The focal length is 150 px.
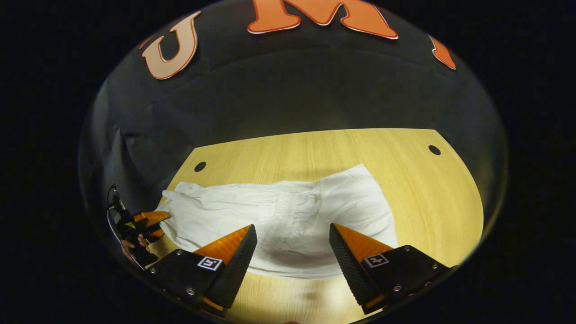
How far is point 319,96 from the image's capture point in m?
0.338

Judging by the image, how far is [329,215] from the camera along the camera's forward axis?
241mm

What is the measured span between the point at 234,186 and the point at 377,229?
1.159 feet

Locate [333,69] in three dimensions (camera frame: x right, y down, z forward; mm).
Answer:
(106, -260, 262)

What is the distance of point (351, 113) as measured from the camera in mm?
373

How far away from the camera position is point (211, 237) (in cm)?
25.2

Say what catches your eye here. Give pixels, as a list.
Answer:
- wooden table [427, 189]

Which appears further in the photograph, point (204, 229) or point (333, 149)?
point (333, 149)

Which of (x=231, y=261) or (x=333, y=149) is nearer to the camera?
(x=231, y=261)

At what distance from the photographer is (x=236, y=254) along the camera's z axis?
0.086m

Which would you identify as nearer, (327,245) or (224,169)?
(327,245)

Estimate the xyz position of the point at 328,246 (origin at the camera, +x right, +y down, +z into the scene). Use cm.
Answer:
(6.7, 15.8, 20.5)

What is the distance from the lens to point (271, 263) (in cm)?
20.1

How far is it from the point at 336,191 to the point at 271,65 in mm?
354

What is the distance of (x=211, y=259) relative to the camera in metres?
0.067

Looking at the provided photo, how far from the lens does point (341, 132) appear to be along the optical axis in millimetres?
459

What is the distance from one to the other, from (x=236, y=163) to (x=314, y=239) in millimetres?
359

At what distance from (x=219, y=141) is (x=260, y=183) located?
284 millimetres
